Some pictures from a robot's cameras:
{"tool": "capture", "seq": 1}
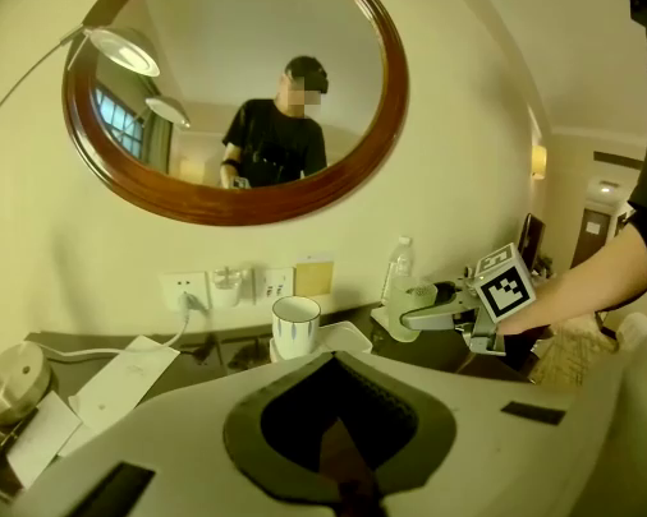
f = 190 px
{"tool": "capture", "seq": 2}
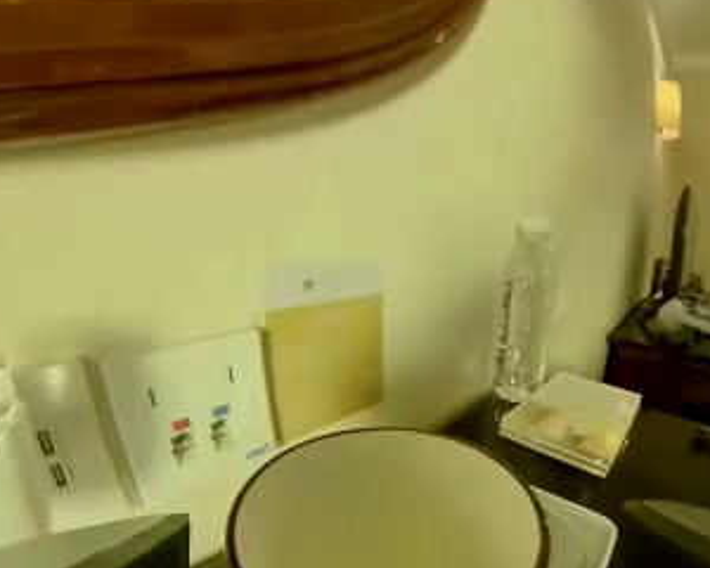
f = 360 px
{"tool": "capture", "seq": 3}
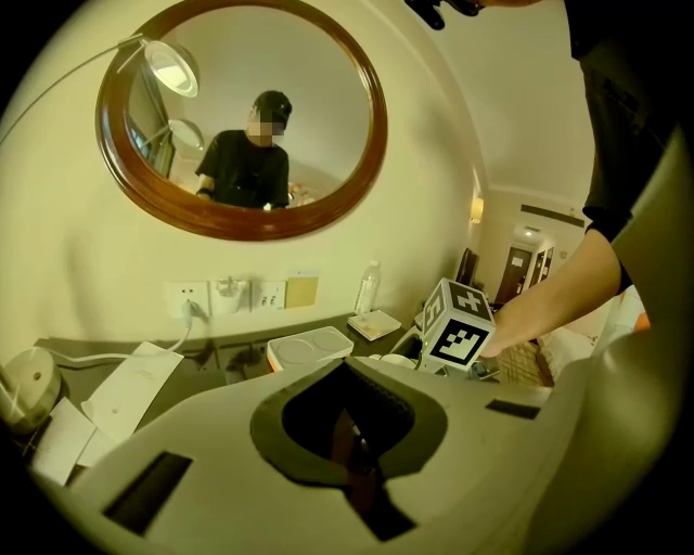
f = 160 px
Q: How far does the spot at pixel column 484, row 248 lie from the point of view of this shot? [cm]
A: 276.2 centimetres.
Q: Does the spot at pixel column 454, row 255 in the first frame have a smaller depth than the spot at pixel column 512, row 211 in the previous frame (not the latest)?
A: No.
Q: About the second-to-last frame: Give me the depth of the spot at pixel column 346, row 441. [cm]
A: 10.1 centimetres.
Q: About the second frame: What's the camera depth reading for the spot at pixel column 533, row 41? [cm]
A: 41.8 centimetres.
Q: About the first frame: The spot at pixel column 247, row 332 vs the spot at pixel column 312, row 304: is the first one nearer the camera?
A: No.
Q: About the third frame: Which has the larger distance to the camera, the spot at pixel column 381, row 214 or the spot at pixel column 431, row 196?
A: The spot at pixel column 431, row 196.
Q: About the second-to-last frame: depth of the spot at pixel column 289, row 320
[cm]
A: 22.9 centimetres.
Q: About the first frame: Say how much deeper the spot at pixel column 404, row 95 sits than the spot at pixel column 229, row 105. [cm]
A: 12.2 centimetres.
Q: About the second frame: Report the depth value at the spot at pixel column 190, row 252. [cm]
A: 18.7 centimetres.
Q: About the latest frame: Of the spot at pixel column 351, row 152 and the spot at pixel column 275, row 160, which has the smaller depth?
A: The spot at pixel column 275, row 160.
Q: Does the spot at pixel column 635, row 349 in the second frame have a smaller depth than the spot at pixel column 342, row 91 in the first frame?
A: No.
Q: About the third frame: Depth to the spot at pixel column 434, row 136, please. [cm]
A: 72.5 centimetres.
